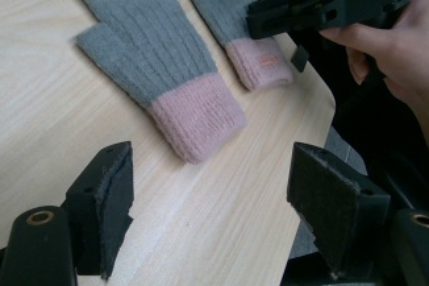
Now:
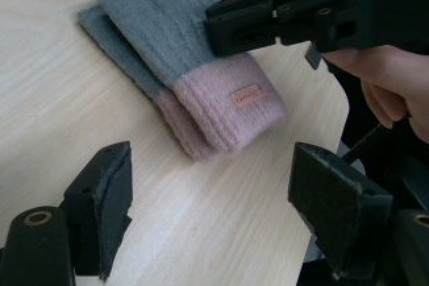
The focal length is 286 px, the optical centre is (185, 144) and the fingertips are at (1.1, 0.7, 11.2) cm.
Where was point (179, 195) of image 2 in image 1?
[172, 194]
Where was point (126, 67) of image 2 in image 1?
[121, 82]
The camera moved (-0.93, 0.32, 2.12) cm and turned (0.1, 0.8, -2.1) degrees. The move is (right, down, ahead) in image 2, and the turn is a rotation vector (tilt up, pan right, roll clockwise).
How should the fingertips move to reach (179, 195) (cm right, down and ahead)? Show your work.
Match in image 1: (172, 194)
Lens distortion: small
Without the rotation = (172, 194) rotated by (-0.1, -0.8, 2.1) degrees = (166, 194)
Shift in x = 166 − 179 = -13 px
Pixels from centre = 166 − 185 = -19 px
Depth = (focal length × move right − pixels from centre × move ahead) / shift = (286 × (-0.93) − (-19) × 2.12) / (-13) = (-265.98 − (-40.28)) / (-13) = -225.7 / (-13) = 17.4 cm
Right of the camera = (x − centre x) × depth / focal length = (179 − 185) × 17.4 / 286 = -0.4 cm
Down from the camera = (y − centre y) × depth / focal length = (195 − 144) × 17.4 / 286 = 3.1 cm
Offset = (right, down, depth) − fingertips = (-0.4, 3.1, 17.4) − (1.1, 0.7, 11.2) = (-1.5, 2.4, 6.2) cm
If I closed now, would that point be between the fingertips? no
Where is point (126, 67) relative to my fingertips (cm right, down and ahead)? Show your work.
Match in image 1: (121, 82)
Lens distortion: small
Without the rotation = (121, 82) rotated by (-0.1, -0.8, 2.1) degrees = (119, 80)
Shift in y = 80 − 67 = 13 px
Pixels from centre = 80 − 144 = -64 px
Depth = (focal length × move down − pixels from centre × move ahead) / shift = (286 × 0.32 − (-64) × 2.12) / 13 = (91.52 − (-135.68)) / 13 = 227.2 / 13 = 17.5 cm
Right of the camera = (x − centre x) × depth / focal length = (126 − 185) × 17.5 / 286 = -3.6 cm
Down from the camera = (y − centre y) × depth / focal length = (67 − 144) × 17.5 / 286 = -4.7 cm
Offset = (right, down, depth) − fingertips = (-3.6, -4.7, 17.5) − (1.1, 0.7, 11.2) = (-4.7, -5.4, 6.3) cm
If I closed now, would that point be between the fingertips? no
